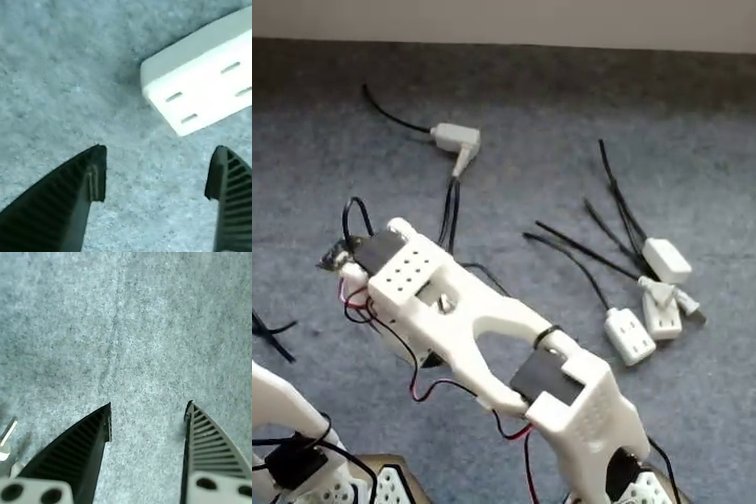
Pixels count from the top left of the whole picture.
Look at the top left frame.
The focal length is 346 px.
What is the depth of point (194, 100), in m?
0.132
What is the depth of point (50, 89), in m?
0.153
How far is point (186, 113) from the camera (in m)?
0.136
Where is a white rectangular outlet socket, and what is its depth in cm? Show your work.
Pixel: (221, 70)
Edges: (205, 25), (246, 107)
Size in pixels = √((246 - 205)² + (107 - 25)²) = 92 px
Actual size ≈ 3.5 cm
Depth = focal length · actual size / size in pixels = 346 · 3.5 / 92 = 13.2 cm
